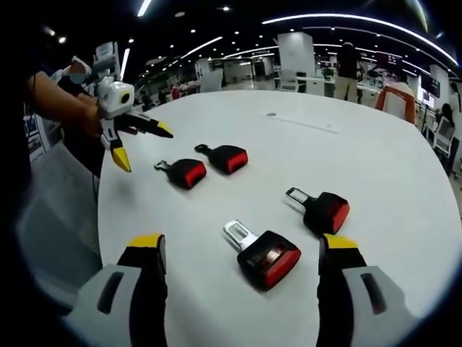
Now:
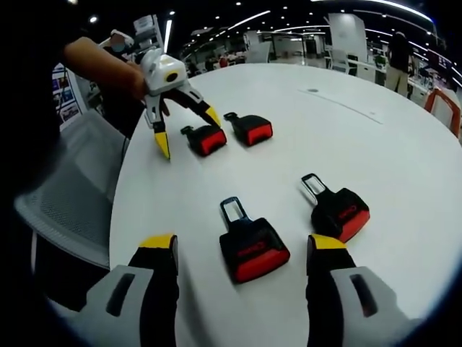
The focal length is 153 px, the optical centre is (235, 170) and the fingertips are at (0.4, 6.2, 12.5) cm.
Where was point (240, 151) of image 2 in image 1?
[222, 179]
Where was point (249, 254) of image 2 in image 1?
[270, 261]
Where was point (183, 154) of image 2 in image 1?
[165, 190]
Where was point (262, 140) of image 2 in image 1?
[240, 167]
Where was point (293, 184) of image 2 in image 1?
[279, 199]
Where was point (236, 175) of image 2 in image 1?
[225, 201]
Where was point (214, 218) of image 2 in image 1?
[219, 242]
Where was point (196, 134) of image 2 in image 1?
[174, 168]
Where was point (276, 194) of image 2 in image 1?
[268, 210]
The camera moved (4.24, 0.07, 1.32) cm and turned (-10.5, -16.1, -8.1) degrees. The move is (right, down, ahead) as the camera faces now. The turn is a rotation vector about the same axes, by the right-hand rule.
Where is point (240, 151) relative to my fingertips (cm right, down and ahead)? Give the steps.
Match in image 1: (222, 179)
Lens distortion: small
Corrected for the turn = (222, 179) rotated by (10.5, 16.1, 8.1) degrees = (266, 152)
Parallax in x = 266 - 240 = 26 px
Pixels from centre = 266 - 235 = 31 px
Depth = (focal length * move right - pixels from centre * move ahead) / parallax = (153 * 4.24 - 31 * 1.32) / 26 = (648.72 - 40.92) / 26 = 607.8 / 26 = 23.4 cm
Right of the camera = (x - centre x) * depth / focal length = (240 - 235) * 23.4 / 153 = 0.8 cm
Down from the camera = (y - centre y) * depth / focal length = (151 - 170) * 23.4 / 153 = -2.9 cm
Offset = (right, down, depth) - fingertips = (0.8, -2.9, 23.4) - (0.4, 6.2, 12.5) = (0.4, -9.1, 10.9) cm
Would closing now pinch that exact spot? no
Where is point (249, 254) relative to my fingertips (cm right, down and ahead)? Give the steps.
Match in image 1: (270, 261)
Lens distortion: large, but it mostly cancels out here
Corrected for the turn = (270, 261) rotated by (10.5, 16.1, 8.1) degrees = (302, 240)
Parallax in x = 302 - 249 = 53 px
Pixels from centre = 302 - 235 = 67 px
Depth = (focal length * move right - pixels from centre * move ahead) / parallax = (153 * 4.24 - 67 * 1.32) / 53 = (648.72 - 88.44) / 53 = 560.28 / 53 = 10.6 cm
Right of the camera ~ 1.1 cm
Down from the camera ~ 6.6 cm
Offset = (right, down, depth) - fingertips = (1.1, 6.6, 10.6) - (0.4, 6.2, 12.5) = (0.7, 0.4, -1.9) cm
Would closing now pinch that exact spot? yes
